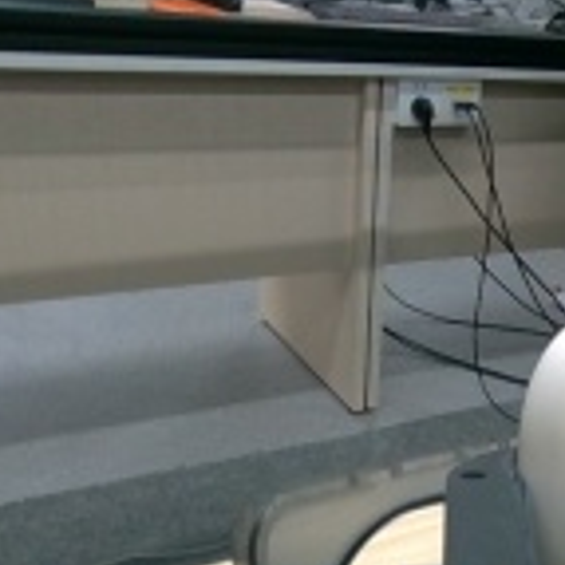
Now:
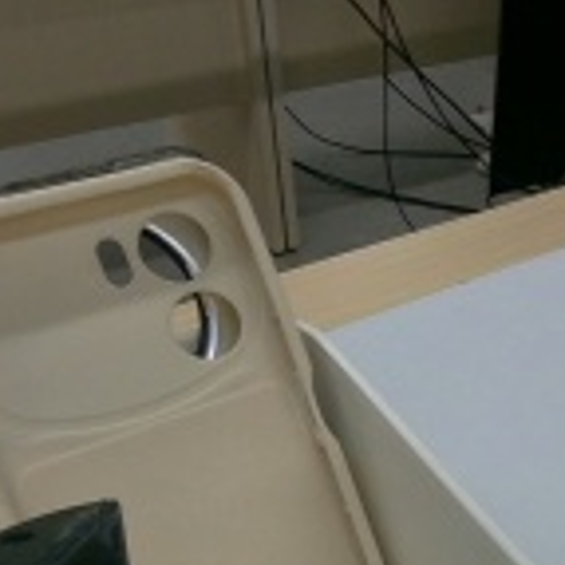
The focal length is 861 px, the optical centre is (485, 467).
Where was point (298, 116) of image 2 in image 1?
[388, 284]
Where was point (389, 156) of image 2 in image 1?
[477, 330]
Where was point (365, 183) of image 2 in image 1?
[447, 352]
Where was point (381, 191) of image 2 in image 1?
[463, 362]
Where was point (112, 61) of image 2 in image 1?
[231, 223]
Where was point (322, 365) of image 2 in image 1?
out of view
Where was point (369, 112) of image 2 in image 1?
[453, 283]
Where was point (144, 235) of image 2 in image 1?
out of view
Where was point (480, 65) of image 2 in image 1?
out of view
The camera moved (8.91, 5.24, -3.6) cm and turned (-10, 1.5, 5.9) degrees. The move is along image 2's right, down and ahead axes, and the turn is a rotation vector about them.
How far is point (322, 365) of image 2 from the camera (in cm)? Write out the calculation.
In image 1: out of view, so can't triangulate
Depth ≈ 23.8 cm
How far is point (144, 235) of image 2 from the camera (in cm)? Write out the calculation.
In image 1: out of view, so can't triangulate
Depth ≈ 21.7 cm
